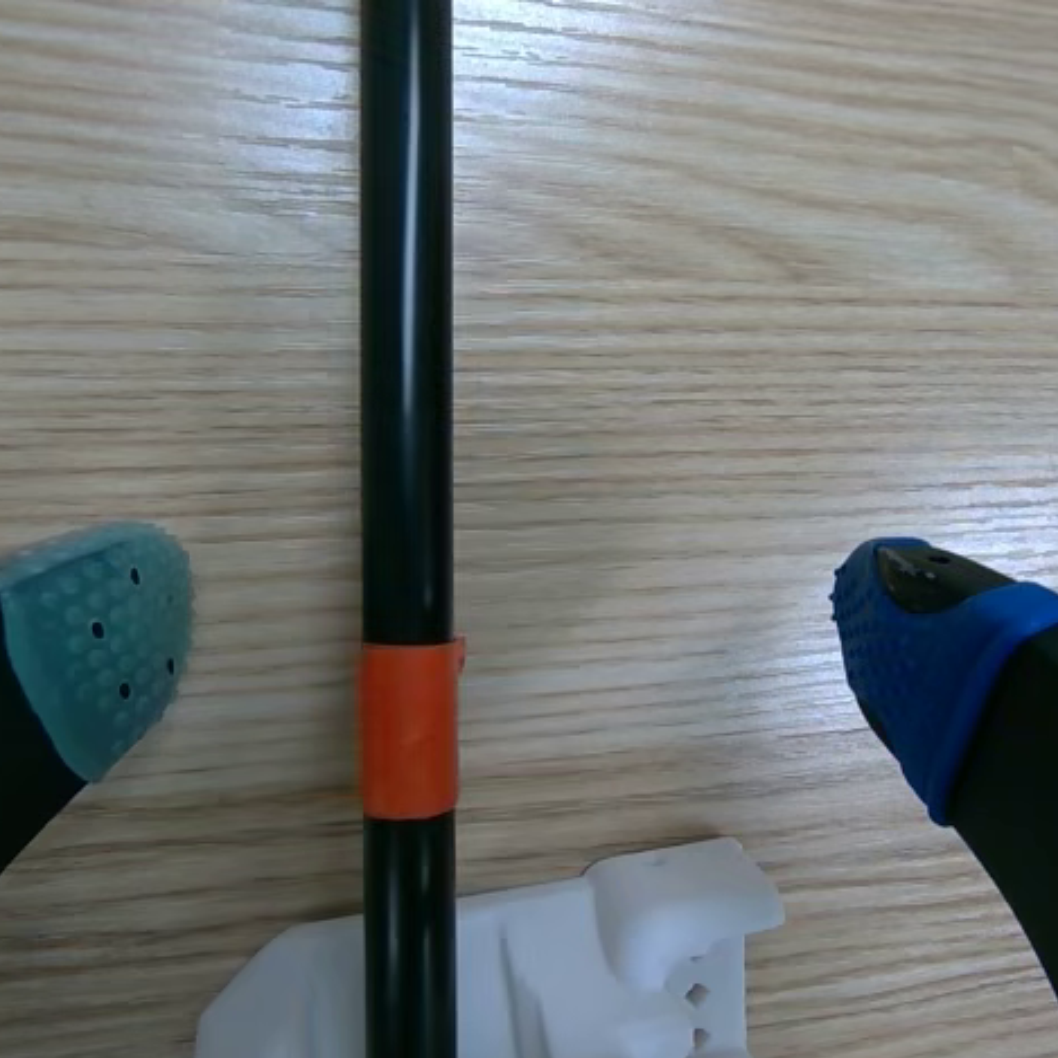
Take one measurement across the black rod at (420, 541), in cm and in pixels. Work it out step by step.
Physical size ≈ 1.2 cm
Edge pixels: (362, 541), (452, 541)
Size in pixels = 452 - 362 = 90 px
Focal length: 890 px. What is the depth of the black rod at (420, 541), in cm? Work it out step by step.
Depth = focal length * physical size / size in pixels = 890 * 1.2 / 90 = 11.9 cm
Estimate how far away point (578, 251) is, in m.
0.139
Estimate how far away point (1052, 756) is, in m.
0.081
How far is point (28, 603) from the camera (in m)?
0.086
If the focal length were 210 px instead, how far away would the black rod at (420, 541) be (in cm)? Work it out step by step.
Depth = focal length * physical size / size in pixels = 210 * 1.2 / 90 = 2.8 cm
